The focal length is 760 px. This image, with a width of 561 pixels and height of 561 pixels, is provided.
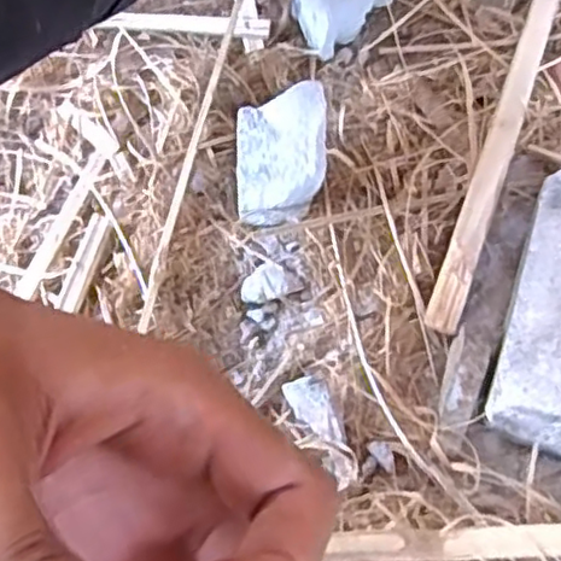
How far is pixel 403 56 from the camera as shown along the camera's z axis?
28.98 inches

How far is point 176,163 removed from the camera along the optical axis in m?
0.671

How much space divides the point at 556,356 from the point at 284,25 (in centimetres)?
43.2

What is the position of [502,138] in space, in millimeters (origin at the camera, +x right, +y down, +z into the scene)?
(196, -126, 663)

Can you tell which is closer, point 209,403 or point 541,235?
point 209,403

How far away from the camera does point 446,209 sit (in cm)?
65.8

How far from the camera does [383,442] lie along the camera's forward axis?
59.3 centimetres

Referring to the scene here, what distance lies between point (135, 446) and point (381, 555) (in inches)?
15.03

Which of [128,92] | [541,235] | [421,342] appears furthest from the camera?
[128,92]

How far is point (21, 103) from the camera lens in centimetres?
70.8

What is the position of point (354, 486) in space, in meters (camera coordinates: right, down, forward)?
(0.052, 0.143, 0.576)

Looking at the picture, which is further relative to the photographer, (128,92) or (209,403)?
(128,92)

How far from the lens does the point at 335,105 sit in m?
0.710

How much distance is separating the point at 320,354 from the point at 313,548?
1.471 feet

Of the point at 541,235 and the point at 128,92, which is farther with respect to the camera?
the point at 128,92

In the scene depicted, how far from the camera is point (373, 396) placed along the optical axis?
23.71 inches

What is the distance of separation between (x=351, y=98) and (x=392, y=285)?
19.6 centimetres

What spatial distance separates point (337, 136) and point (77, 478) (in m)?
0.543

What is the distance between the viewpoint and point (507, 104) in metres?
0.676

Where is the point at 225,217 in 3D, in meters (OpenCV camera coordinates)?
(-0.048, -0.056, 0.658)

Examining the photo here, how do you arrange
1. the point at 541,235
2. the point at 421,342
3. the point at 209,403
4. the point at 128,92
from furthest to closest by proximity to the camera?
the point at 128,92, the point at 421,342, the point at 541,235, the point at 209,403

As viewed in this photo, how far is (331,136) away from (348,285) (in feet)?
0.513

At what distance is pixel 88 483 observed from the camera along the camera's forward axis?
20.5 cm
